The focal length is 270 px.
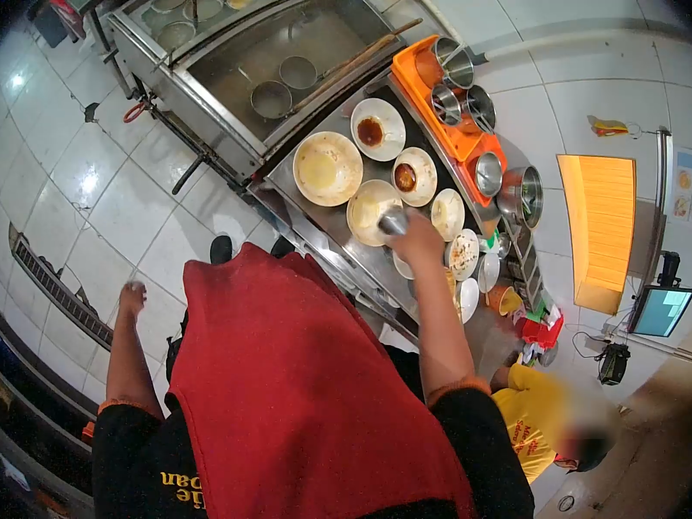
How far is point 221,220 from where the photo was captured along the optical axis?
49.15 inches

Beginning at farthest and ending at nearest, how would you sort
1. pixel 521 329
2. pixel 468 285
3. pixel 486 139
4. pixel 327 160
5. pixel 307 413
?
pixel 521 329 → pixel 468 285 → pixel 486 139 → pixel 327 160 → pixel 307 413

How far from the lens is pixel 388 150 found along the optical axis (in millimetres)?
617

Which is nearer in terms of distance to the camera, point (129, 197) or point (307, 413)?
point (307, 413)

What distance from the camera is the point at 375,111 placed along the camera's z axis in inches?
23.24

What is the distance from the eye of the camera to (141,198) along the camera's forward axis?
3.401 ft

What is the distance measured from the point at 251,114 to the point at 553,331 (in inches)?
74.23

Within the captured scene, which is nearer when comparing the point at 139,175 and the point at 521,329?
the point at 139,175

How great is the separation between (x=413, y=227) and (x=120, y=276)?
5.044ft

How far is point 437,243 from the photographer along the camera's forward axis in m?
0.47

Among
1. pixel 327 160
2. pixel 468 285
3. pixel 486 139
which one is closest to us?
pixel 327 160

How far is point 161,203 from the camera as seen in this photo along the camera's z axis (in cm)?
109.1

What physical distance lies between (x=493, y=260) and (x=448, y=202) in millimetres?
371

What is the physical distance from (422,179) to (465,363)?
0.51 meters

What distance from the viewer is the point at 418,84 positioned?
1.795 ft

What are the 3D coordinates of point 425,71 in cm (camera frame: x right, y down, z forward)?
(19.8, -47.7, 52.9)

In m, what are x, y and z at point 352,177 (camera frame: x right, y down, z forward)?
(0.015, -0.183, 0.580)

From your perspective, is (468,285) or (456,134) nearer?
(456,134)

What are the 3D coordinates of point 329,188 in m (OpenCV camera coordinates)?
(-0.036, -0.157, 0.572)

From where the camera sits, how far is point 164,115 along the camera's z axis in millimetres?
699

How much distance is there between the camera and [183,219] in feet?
3.78

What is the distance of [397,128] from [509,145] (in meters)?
0.45

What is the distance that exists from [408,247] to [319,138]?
29.1 centimetres
